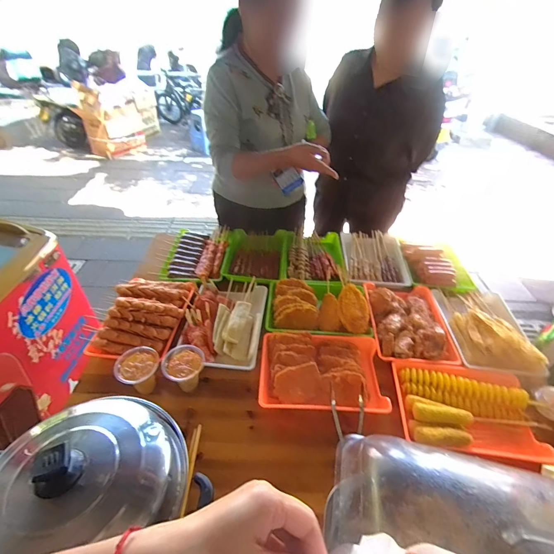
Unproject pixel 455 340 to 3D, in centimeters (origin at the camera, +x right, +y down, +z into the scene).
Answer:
(48.8, 17.2, 87.1)

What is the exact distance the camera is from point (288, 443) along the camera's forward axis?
70.1cm

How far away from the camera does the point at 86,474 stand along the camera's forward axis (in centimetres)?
43.4

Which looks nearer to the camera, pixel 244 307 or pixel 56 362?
pixel 244 307

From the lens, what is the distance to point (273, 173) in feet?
3.583

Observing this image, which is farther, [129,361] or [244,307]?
[244,307]

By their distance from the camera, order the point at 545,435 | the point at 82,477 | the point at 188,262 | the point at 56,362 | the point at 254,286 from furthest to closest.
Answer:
1. the point at 56,362
2. the point at 188,262
3. the point at 254,286
4. the point at 545,435
5. the point at 82,477

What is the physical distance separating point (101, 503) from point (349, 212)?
125.1 cm

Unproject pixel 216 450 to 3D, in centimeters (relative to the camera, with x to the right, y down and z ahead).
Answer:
(-12.9, 37.0, 68.0)

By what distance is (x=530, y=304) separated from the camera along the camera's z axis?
2194 millimetres

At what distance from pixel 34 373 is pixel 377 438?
48.19 inches

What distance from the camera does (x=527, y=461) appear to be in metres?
0.651

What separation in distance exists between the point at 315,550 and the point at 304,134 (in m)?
1.136

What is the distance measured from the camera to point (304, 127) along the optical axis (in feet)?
3.639

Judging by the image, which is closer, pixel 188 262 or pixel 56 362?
pixel 188 262

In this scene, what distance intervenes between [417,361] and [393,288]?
313 millimetres

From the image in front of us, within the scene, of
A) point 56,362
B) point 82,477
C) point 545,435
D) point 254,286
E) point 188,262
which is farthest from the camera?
point 56,362

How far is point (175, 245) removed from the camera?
1159 mm

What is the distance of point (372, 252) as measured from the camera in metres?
1.188

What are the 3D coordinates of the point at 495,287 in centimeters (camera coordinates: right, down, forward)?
(155.7, 7.5, 227.4)

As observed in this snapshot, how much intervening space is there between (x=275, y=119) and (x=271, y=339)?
705 mm

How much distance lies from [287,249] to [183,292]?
0.410m

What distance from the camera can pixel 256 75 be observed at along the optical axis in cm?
97.9
